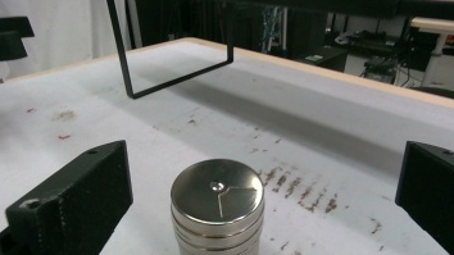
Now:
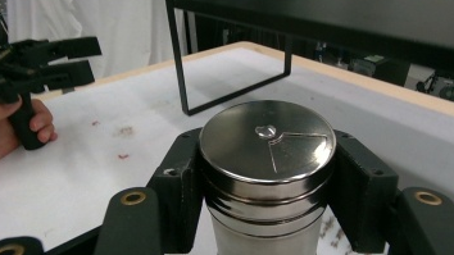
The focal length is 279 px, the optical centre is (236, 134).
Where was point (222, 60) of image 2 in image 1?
[167, 52]
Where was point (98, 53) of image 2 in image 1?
[30, 34]
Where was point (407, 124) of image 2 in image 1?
[337, 96]
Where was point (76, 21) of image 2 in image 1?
hidden
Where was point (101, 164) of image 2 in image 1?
[40, 145]
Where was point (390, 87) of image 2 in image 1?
[323, 71]
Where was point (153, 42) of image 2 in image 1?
[94, 47]
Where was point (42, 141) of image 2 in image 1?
out of view
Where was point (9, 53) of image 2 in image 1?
out of view
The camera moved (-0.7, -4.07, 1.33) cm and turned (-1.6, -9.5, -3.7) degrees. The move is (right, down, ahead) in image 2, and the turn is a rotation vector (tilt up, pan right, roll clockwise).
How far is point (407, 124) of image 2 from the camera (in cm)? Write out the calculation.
Same point in image 1: (337, 96)
Lens distortion: small
Without the rotation = (337, 96) rotated by (1.6, 9.5, 3.7) degrees = (397, 93)
Disparity in y = 93 - 124 = -31 px
Pixels from centre = 93 - 134 = -41 px
Depth = (focal length * move down - pixels from centre * move ahead) / disparity = (279 * (-4.07) - (-41) * 1.33) / (-31) = (-1135.53 - (-54.53)) / (-31) = -1081 / (-31) = 34.9 cm
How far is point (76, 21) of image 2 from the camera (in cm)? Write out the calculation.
Same point in image 1: hidden, so can't triangulate
Estimated depth: about 144.9 cm
